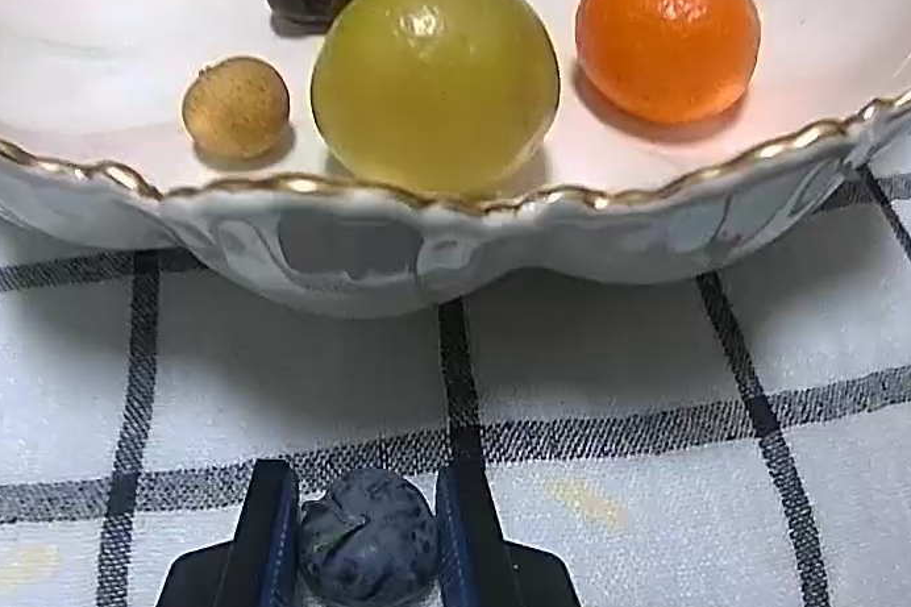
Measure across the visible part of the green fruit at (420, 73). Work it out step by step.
True size ~ 4.5 cm
Endpoints: (323, 47), (555, 109)
Size in the image = sqrt((555 - 323)**2 + (109 - 47)**2) = 240 px
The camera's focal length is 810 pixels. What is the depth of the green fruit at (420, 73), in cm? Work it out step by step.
Depth = focal length * true size / size in the image = 810 * 4.5 / 240 = 15.2 cm
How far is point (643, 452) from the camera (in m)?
0.138
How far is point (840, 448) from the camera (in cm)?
13.5
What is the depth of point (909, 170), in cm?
18.0
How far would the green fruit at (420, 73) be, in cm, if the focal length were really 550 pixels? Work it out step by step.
Depth = focal length * true size / size in the image = 550 * 4.5 / 240 = 10.3 cm
